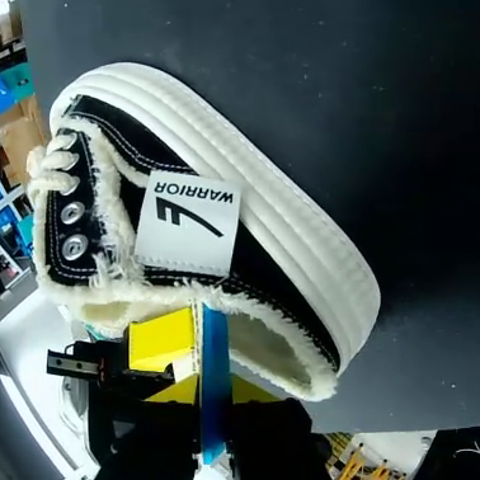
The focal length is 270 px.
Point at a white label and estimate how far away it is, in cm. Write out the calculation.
Location: (189, 212)
Endpoints: (140, 215), (235, 232)
Apparent size = sqrt((235 - 140)**2 + (232 - 215)**2) = 97 px
Actual size ~ 3.5 cm
Depth = focal length * actual size / apparent size = 270 * 3.5 / 97 = 9.7 cm
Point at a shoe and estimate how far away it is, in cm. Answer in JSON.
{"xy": [300, 295], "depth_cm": 9.5}
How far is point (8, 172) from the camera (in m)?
1.95
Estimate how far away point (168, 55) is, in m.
0.11
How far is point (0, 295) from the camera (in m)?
2.75
